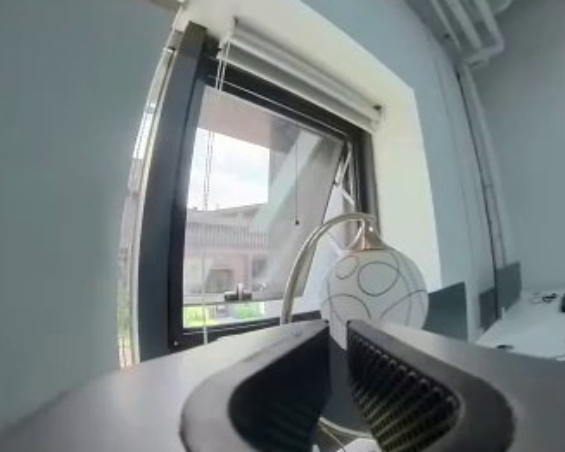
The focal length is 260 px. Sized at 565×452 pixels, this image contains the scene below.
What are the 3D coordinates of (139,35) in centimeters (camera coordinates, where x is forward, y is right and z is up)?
(45.9, -32.9, 39.5)

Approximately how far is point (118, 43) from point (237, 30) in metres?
0.336

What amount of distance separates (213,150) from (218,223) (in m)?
0.222

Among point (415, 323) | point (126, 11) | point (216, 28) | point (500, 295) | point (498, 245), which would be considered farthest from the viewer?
point (498, 245)

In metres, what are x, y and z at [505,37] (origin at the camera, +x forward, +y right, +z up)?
(1.336, 1.814, 1.585)

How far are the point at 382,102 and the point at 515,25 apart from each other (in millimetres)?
1901

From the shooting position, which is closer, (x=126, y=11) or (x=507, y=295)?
(x=126, y=11)

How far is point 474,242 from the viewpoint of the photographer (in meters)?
1.077

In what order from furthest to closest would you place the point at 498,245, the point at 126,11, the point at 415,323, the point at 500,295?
the point at 498,245 → the point at 500,295 → the point at 126,11 → the point at 415,323

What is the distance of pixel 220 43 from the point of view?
63.8 cm

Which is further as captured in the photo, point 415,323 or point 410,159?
point 410,159

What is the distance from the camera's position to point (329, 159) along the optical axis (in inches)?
42.84

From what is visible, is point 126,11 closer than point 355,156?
Yes

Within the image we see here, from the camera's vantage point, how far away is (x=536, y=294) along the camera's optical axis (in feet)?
3.918

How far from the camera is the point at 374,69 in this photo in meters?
0.772

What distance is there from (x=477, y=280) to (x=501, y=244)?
2.045 feet

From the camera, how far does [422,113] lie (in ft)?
2.905

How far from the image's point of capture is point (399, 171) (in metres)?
0.911

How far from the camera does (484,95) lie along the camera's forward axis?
5.151 feet

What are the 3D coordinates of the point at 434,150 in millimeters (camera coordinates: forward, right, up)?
(895, 602, 297)

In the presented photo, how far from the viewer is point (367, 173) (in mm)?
1015

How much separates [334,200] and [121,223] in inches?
33.26

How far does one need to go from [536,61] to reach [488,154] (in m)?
0.945
